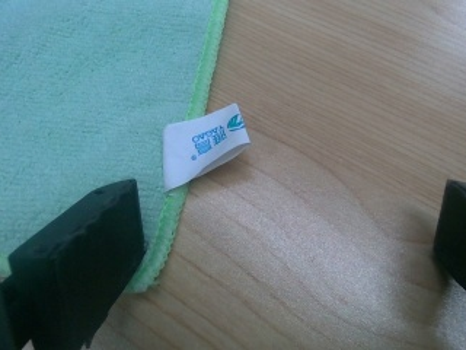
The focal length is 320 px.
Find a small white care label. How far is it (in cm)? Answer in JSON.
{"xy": [206, 140], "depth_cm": 10.5}
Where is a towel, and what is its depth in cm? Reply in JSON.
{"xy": [79, 73], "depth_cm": 12.9}
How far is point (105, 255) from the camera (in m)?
0.07
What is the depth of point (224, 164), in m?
0.11
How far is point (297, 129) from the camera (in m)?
0.12
